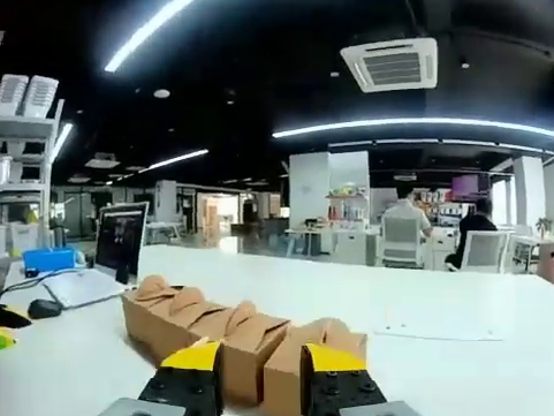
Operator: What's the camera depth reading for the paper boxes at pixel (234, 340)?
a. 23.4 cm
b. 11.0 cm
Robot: a. 23.4 cm
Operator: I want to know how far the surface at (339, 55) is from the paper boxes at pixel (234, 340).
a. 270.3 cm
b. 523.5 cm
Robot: a. 270.3 cm
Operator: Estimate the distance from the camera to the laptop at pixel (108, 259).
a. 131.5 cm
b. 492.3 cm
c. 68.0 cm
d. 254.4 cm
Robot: c. 68.0 cm
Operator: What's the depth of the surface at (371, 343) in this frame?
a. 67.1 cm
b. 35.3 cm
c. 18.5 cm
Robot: b. 35.3 cm
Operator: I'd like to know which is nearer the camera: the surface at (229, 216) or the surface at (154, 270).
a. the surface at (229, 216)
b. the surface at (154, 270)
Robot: b. the surface at (154, 270)
